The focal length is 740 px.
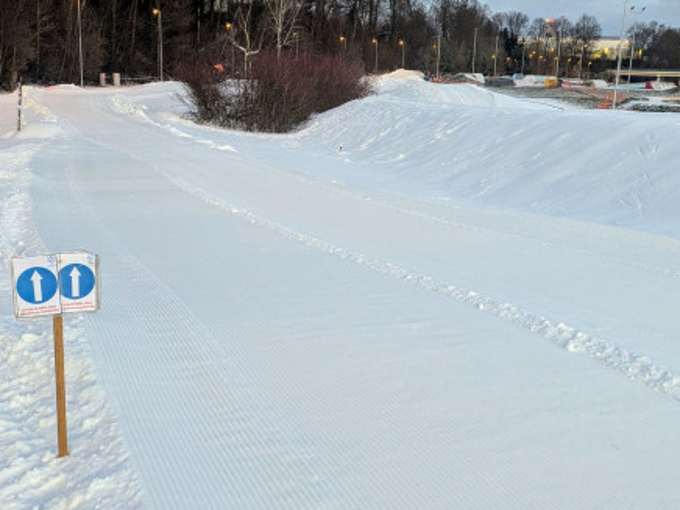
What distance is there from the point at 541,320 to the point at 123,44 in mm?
69433

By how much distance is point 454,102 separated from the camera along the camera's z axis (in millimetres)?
39582

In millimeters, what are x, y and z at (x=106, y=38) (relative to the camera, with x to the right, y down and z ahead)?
(-21150, -19685, 67541)

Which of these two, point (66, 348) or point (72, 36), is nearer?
point (66, 348)

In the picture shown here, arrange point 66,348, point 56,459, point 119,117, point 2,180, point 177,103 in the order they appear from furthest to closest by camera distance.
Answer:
point 177,103 > point 119,117 > point 2,180 > point 66,348 > point 56,459

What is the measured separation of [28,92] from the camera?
4238cm

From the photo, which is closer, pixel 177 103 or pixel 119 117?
pixel 119 117

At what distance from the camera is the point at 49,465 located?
4.18 meters

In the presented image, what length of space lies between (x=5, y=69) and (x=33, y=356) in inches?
1987

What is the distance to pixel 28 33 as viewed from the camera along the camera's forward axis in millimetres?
49693

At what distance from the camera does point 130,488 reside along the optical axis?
394cm

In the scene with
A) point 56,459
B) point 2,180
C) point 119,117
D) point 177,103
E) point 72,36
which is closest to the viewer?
point 56,459

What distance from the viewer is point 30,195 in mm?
13155

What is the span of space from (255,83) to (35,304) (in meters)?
27.3

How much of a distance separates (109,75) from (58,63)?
15.2ft

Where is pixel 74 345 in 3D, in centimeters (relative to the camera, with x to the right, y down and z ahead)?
(-215, 73, 602)

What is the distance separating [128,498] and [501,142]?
610 inches

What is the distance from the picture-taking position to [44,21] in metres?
55.6

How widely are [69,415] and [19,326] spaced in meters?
1.95

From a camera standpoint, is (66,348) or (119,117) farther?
(119,117)

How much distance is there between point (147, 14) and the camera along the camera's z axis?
7199cm

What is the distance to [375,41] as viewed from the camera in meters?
78.5

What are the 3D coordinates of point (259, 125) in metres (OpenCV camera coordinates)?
(-3.33, -5.37, 30.87)
